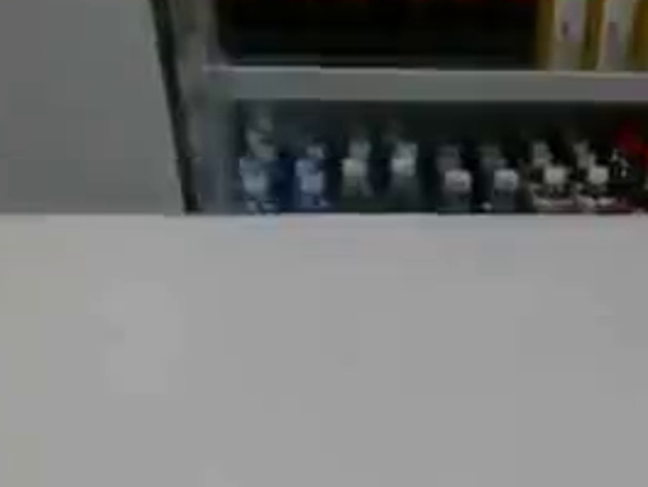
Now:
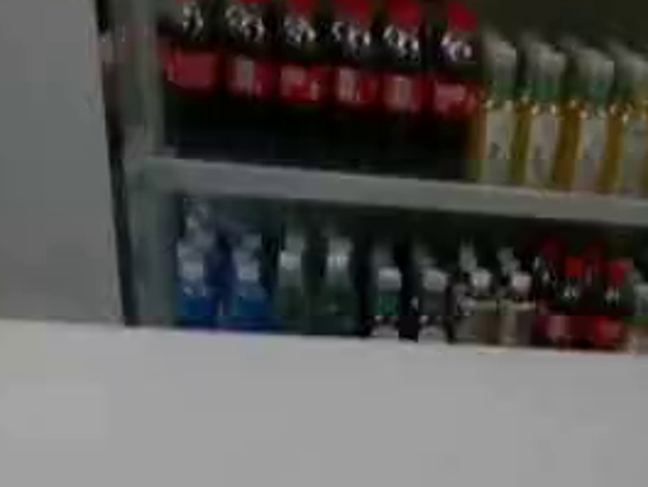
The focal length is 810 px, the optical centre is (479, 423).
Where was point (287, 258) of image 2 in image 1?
[351, 165]
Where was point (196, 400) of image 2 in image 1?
[256, 284]
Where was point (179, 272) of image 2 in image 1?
[242, 188]
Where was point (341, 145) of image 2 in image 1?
[400, 37]
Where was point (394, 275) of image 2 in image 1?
[463, 177]
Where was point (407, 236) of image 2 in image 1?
[474, 135]
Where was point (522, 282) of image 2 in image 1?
[599, 176]
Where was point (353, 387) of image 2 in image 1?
[425, 265]
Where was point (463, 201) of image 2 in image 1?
[534, 91]
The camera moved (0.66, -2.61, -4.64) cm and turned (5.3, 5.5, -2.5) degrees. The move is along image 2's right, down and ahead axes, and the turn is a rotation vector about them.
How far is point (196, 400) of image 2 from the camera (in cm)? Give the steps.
Match in image 1: (256, 284)
Lens distortion: small
Without the rotation = (256, 284) rotated by (-5.3, -5.5, 2.5) degrees = (178, 346)
Disparity in y = 346 - 400 = -54 px
Pixels from centre = 346 - 423 = -77 px
Depth = (focal length * move down - pixels from centre * move ahead) / disparity = (810 * (-2.61) - (-77) * (-4.64)) / (-54) = (-2114.1 - 357.28) / (-54) = -2471.38 / (-54) = 45.8 cm
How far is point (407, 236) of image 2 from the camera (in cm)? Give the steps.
Match in image 1: (474, 135)
Lens distortion: small
Without the rotation = (474, 135) rotated by (-5.3, -5.5, 2.5) degrees = (408, 214)
Disparity in y = 214 - 236 = -22 px
Pixels from centre = 214 - 423 = -209 px
Depth = (focal length * move down - pixels from centre * move ahead) / disparity = (810 * (-2.61) - (-209) * (-4.64)) / (-22) = (-2114.1 - 969.76) / (-22) = -3083.86 / (-22) = 140.2 cm
